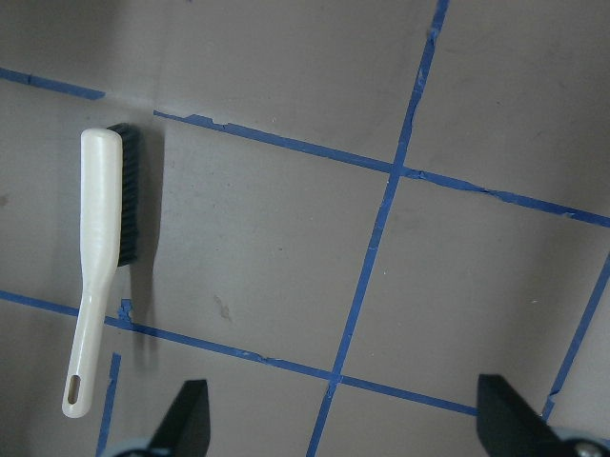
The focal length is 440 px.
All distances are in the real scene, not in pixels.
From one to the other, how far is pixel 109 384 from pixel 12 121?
308 mm

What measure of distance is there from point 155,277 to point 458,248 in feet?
1.07

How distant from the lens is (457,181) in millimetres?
450

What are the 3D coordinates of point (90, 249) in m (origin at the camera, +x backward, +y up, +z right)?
(-0.422, -0.019, -0.206)

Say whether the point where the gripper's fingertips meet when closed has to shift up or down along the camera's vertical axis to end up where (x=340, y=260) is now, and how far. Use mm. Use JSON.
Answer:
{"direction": "up", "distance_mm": 25}

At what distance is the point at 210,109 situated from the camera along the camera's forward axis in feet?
1.46

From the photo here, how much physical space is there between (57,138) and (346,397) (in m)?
0.42

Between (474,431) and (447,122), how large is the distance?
352mm

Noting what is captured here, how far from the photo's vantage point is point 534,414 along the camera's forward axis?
0.393 feet

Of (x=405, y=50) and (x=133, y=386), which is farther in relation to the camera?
(x=133, y=386)

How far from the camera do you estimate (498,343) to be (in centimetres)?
48.6

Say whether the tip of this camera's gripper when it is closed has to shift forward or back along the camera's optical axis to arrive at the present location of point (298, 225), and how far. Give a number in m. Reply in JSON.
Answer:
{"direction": "forward", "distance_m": 0.306}

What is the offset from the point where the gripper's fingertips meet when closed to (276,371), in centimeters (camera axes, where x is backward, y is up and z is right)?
(-34.4, -10.4, -4.6)

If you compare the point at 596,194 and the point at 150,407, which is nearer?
the point at 596,194

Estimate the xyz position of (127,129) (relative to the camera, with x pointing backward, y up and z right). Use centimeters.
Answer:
(-45.0, 10.3, -18.2)

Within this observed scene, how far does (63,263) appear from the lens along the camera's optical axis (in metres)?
0.49

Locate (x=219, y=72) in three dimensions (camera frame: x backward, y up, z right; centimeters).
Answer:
(-43.6, 15.5, -8.5)

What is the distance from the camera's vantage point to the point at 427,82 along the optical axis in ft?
1.41

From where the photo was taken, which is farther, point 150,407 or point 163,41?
point 150,407

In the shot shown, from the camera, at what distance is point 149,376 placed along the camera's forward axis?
0.51 m

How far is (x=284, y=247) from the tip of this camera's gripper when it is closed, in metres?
0.32

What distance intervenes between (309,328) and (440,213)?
189mm

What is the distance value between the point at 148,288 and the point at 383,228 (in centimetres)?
26.5

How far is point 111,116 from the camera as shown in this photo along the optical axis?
450 mm

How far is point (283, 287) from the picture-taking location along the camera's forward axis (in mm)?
482
